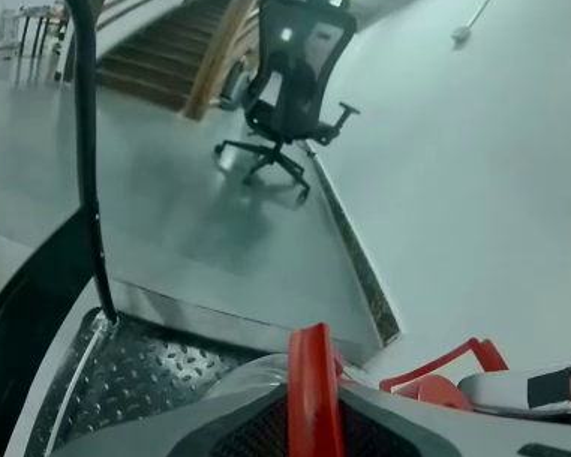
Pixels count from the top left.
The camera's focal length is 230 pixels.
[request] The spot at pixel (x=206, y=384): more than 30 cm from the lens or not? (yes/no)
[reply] Yes.
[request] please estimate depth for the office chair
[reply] 102.0 cm.
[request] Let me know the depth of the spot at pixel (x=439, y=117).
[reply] 92.1 cm.
